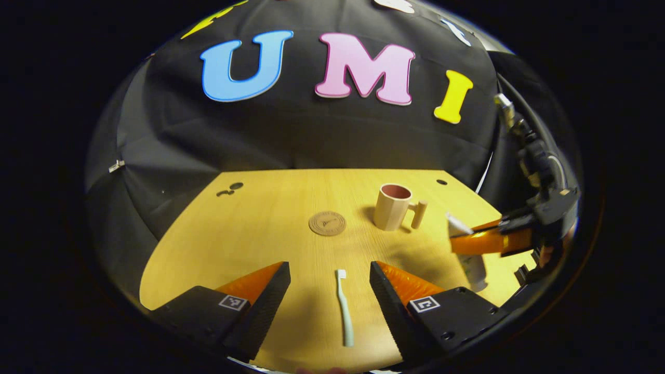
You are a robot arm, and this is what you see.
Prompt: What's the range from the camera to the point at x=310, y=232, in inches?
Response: Approx. 14.8 inches.

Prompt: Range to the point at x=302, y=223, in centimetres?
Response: Approx. 40.5 centimetres.

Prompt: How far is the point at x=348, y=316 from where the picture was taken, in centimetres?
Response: Approx. 18.7 centimetres.

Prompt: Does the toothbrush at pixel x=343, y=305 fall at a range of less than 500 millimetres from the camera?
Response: Yes.

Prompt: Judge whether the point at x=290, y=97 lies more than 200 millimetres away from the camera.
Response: Yes.

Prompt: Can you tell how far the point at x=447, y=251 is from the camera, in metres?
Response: Approx. 0.301 metres.

